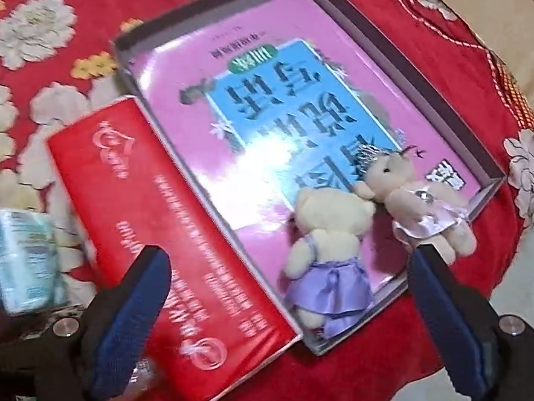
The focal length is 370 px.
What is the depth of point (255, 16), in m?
0.36
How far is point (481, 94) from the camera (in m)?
0.38
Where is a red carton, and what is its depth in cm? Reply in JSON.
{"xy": [220, 326], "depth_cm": 16.7}
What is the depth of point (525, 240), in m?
0.86
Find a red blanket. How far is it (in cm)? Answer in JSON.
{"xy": [38, 7], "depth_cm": 33.3}
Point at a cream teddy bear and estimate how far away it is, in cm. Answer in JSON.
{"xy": [330, 291], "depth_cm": 22.6}
